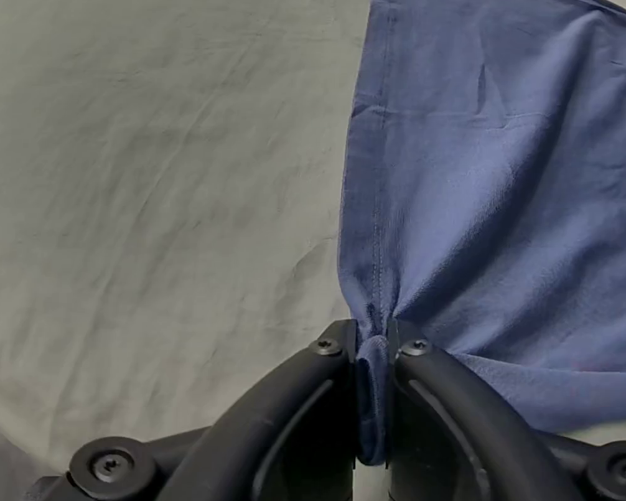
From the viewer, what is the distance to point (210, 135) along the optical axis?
197mm

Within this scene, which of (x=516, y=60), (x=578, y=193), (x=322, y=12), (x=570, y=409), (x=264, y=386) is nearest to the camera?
(x=264, y=386)

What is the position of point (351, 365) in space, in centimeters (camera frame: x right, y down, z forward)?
(1.0, 3.1, 9.4)

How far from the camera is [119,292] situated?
0.544 feet

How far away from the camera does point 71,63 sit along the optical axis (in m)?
0.23

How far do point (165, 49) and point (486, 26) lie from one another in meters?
0.27

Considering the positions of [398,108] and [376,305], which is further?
[398,108]

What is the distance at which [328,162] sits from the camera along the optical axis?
189mm

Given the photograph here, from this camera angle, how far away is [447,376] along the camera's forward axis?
0.258 feet

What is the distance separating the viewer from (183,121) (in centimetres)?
20.2

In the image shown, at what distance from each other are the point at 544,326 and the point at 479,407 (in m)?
0.11

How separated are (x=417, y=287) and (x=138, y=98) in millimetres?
210

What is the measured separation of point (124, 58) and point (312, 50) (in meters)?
0.15

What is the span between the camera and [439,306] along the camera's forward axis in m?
0.15

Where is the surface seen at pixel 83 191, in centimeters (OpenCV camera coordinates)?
(-13.9, -2.7, 18.6)

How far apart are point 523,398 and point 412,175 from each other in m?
0.13

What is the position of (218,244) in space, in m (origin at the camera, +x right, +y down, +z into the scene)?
(-0.047, -0.002, 0.174)

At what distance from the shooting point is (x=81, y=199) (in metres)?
0.18

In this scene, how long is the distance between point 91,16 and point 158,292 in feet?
0.94

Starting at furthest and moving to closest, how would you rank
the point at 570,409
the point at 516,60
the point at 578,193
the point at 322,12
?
the point at 322,12
the point at 516,60
the point at 578,193
the point at 570,409

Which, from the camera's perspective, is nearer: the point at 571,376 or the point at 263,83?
the point at 571,376

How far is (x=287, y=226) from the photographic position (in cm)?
17.7
